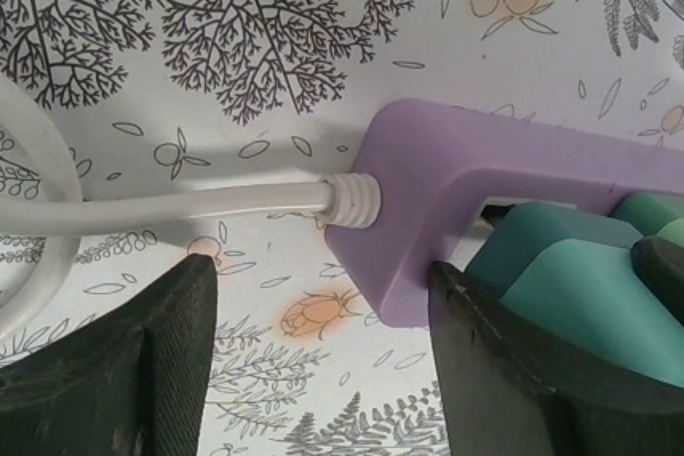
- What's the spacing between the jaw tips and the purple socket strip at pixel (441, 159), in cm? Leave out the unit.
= 3.9
